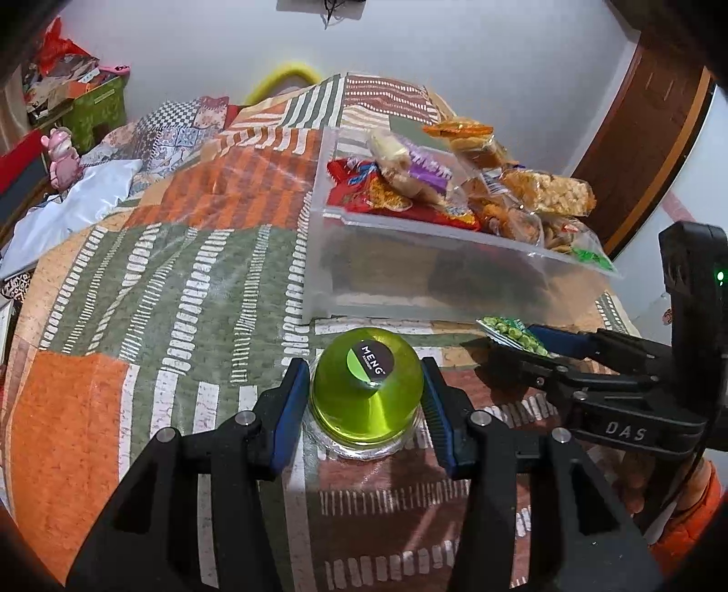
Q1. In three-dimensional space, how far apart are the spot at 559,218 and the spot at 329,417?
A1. 0.220 metres.

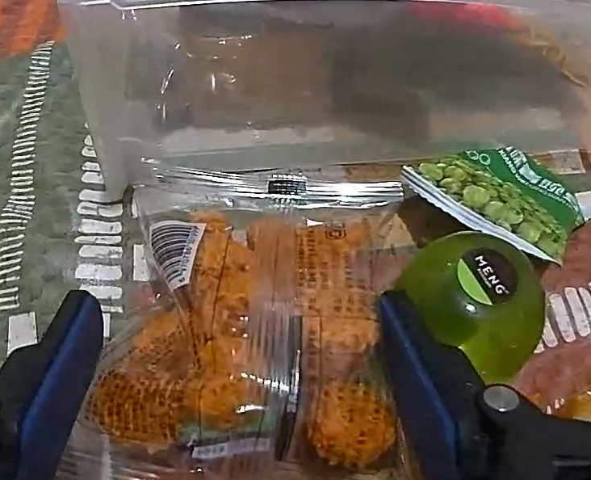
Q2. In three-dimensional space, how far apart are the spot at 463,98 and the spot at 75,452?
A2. 0.162 metres.

